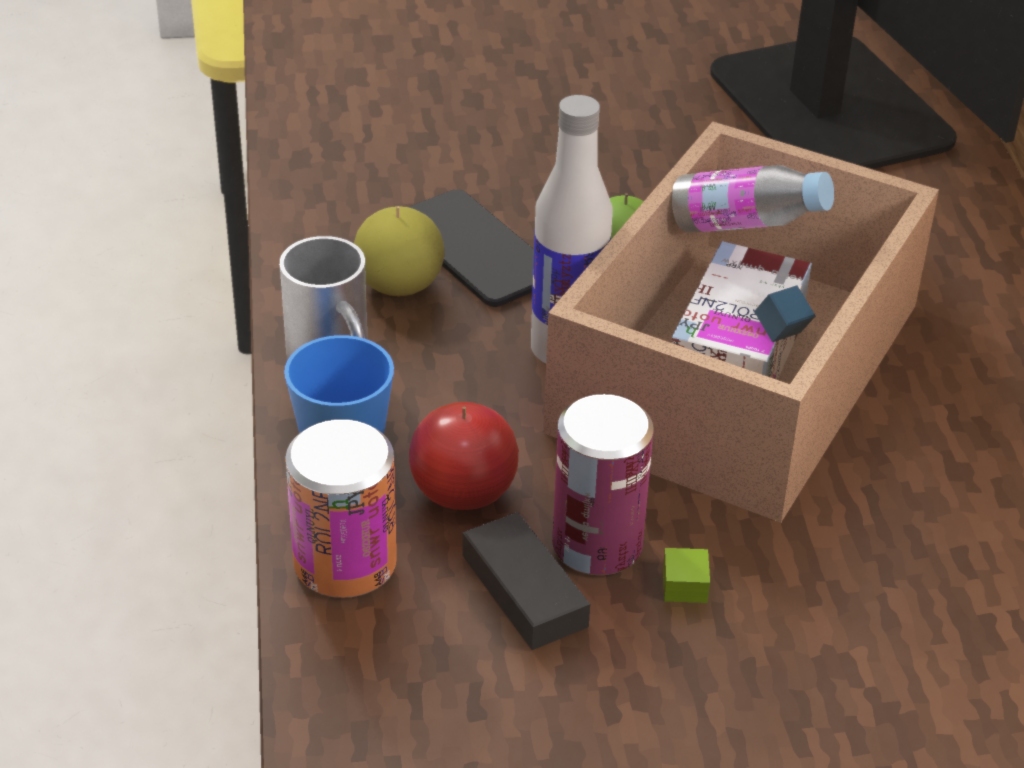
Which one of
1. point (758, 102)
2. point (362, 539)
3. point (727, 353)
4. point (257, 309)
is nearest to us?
point (362, 539)

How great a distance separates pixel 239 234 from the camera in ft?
8.092

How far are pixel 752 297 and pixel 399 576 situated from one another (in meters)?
0.371

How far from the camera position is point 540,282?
1.502 meters

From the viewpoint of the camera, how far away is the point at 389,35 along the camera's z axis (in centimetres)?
193.7

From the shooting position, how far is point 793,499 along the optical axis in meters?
1.426

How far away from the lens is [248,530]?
234.1 centimetres

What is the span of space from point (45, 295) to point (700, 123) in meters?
1.211

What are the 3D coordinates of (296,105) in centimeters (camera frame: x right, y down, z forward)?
(-20.8, -26.9, 183.4)

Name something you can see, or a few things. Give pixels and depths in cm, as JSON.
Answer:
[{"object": "monitor", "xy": [870, 91], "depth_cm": 185.6}, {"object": "can", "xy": [342, 508], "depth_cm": 128.4}]

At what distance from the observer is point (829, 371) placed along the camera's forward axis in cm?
139.0

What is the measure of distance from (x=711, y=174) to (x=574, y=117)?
0.163 m

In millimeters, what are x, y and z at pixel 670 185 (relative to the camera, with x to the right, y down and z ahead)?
(128, -160, 1534)

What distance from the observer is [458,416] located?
4.537 feet

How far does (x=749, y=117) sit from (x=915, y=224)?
0.365 m

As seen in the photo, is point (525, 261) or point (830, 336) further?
point (525, 261)

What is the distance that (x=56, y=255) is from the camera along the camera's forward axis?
9.049 ft

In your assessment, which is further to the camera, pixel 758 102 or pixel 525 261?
pixel 758 102
